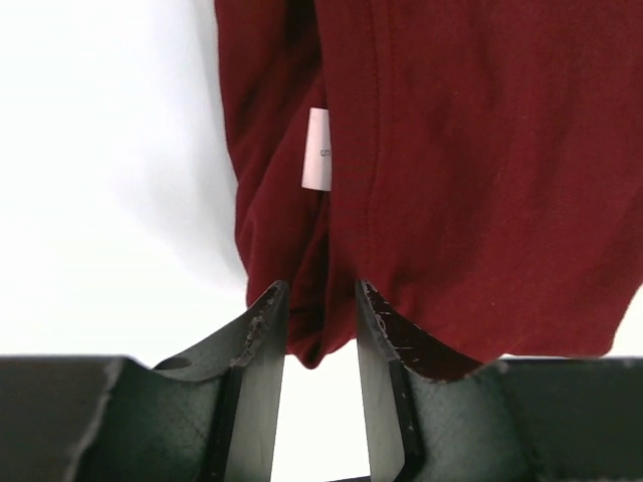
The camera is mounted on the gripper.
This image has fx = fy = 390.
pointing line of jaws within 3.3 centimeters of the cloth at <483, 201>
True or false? False.
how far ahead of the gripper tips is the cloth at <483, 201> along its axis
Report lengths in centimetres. Approx. 4.1 centimeters.
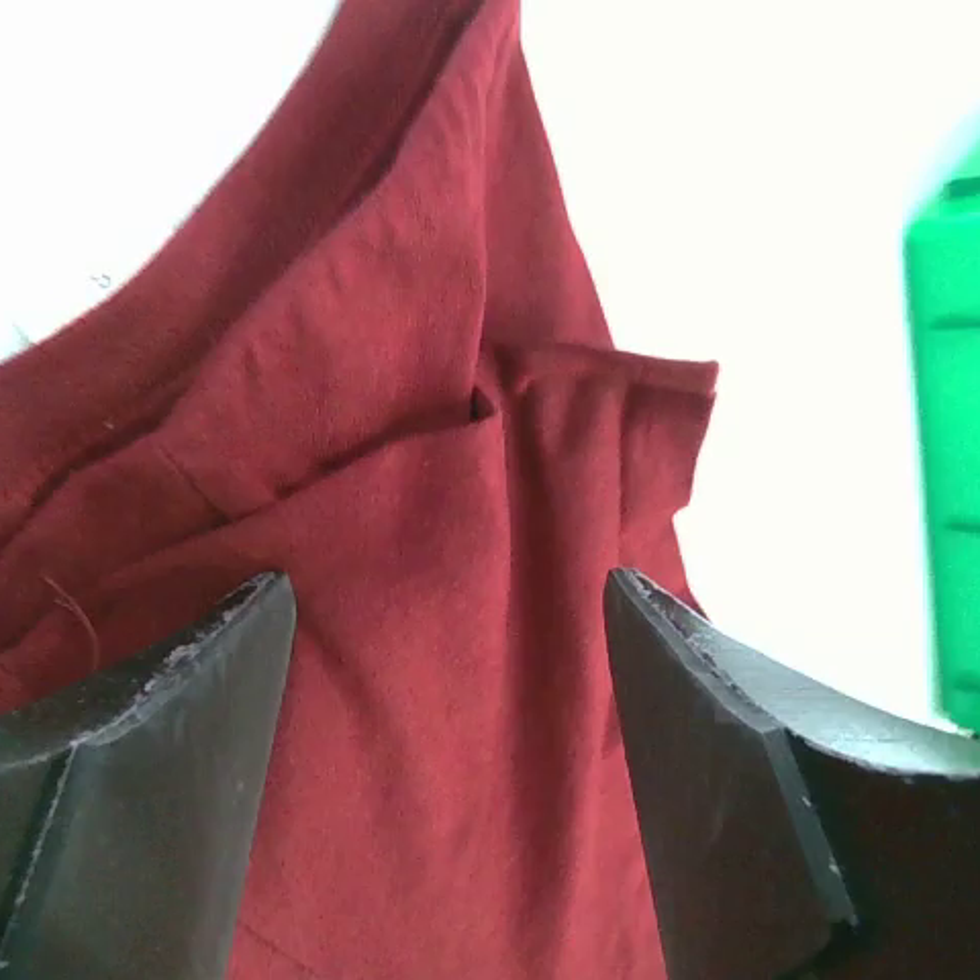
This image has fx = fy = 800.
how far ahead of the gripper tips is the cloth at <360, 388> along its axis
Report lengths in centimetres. Approx. 3.2 centimeters.
